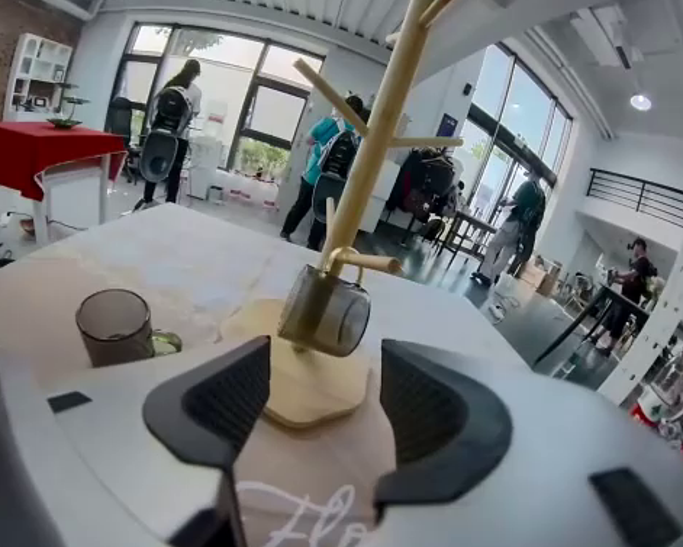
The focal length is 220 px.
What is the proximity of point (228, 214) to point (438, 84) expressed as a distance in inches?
141.82

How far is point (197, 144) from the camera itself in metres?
2.185

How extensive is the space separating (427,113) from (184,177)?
3624 millimetres

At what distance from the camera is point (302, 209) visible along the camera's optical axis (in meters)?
2.145

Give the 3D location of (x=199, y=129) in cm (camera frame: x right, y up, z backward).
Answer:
(-194.2, 189.8, -223.8)

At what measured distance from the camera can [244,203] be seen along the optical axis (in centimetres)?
287.2

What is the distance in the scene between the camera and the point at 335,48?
2.074 meters

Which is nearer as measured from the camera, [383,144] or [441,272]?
[383,144]

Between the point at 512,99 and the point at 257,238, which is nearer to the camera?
the point at 257,238

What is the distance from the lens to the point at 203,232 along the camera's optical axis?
368 millimetres

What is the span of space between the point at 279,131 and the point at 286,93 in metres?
0.595

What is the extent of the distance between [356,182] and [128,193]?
303.1 cm

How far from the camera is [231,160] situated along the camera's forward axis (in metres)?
2.850

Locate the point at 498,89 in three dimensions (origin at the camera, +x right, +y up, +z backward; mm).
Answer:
(2913, 3154, -2638)

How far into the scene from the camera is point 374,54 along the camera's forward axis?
2121mm

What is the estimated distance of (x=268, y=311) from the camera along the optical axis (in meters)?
0.254

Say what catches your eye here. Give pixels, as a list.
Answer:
- dark glass cup (325, 312)

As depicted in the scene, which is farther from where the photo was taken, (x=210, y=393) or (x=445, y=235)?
(x=445, y=235)
